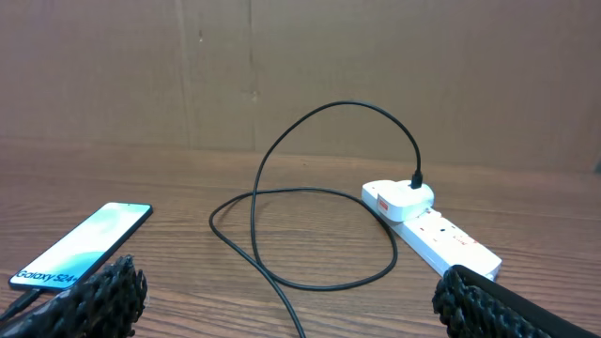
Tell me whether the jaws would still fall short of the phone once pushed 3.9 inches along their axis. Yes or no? Yes
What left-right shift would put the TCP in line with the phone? 10.2 inches to the left
